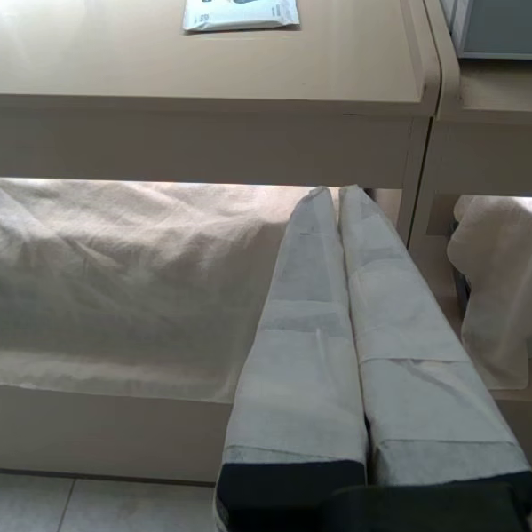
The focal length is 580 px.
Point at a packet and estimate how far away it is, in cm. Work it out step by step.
Location: (240, 9)
Opposite edges: (185, 14), (295, 6)
Size in the image = sqrt((295 - 185)^2 + (14 - 6)^2) = 110 px
Actual size: about 11.9 cm
Distance = focal length * actual size / size in the image = 580 * 11.9 / 110 = 62.7 cm
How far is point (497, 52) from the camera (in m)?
0.520
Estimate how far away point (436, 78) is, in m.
0.481
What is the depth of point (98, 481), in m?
1.142
